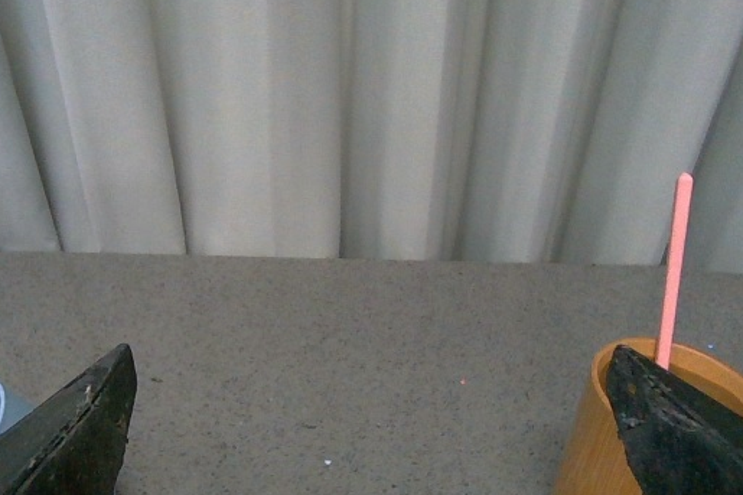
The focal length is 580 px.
Prompt: What lateral offset do the fingertips have to make up to be aligned with the pink chopstick, in metres? Answer in JSON. Count left as positive.
Response: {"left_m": -0.195}

Prompt: Determine the axial distance between the fingertips and the pink chopstick. Report lengths in metres. Answer in JSON.
Response: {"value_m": 0.210}

